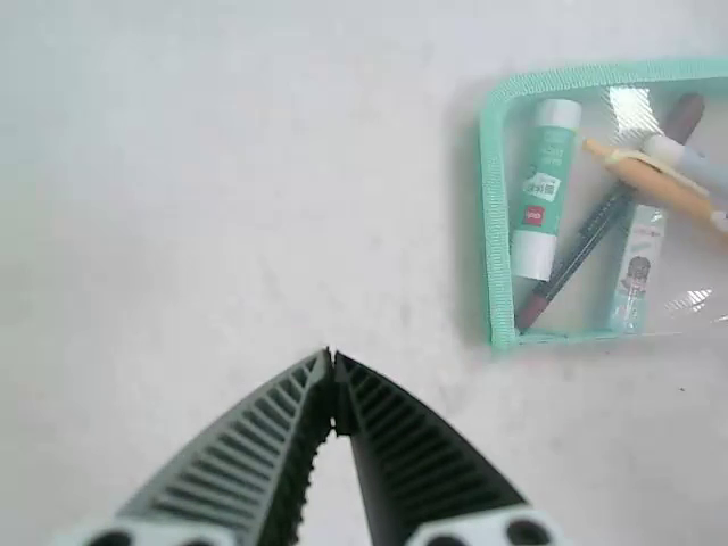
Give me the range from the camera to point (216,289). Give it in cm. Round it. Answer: About 28 centimetres.
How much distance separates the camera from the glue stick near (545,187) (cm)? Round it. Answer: About 27 centimetres.
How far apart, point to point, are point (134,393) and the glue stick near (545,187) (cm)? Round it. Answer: About 25 centimetres.
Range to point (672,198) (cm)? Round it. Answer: About 26 centimetres.
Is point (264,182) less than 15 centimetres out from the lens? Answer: No.
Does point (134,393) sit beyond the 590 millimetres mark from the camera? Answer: No.
